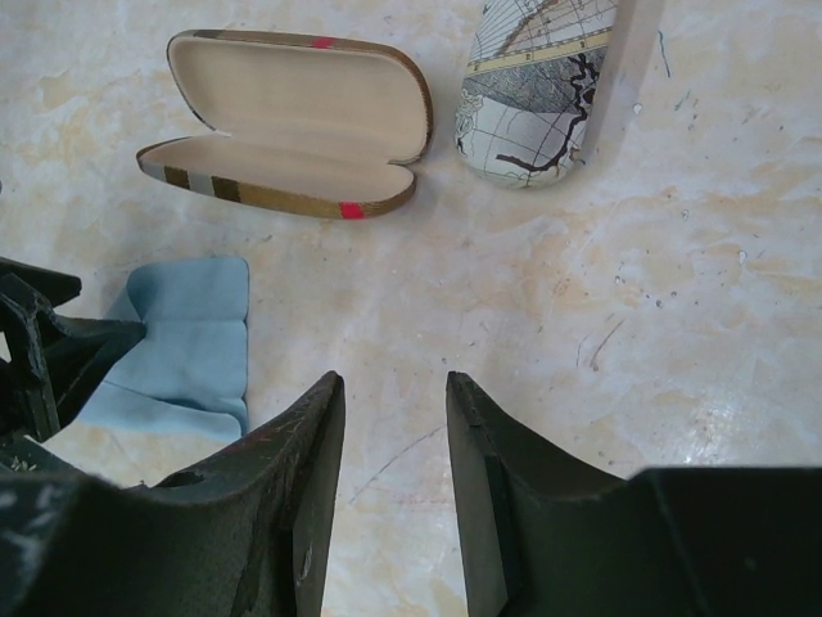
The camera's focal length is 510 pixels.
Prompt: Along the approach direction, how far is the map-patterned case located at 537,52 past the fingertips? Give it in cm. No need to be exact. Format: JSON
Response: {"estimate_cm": 15}

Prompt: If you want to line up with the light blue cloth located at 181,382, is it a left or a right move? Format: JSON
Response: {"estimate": "left"}

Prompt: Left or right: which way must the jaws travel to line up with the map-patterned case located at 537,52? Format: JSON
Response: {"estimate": "right"}

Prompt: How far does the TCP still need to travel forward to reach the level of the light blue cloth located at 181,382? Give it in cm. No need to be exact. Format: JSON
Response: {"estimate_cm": 9}

